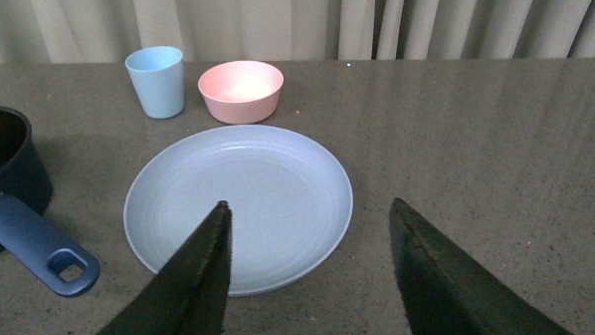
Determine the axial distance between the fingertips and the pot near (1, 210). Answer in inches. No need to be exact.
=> It's 6 inches.
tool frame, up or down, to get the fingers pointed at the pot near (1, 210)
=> To aim directly at the pot near (1, 210), the end effector must shift, in its own frame, down.
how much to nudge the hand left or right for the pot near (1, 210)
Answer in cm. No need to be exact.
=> For the pot near (1, 210): 22 centimeters to the left.
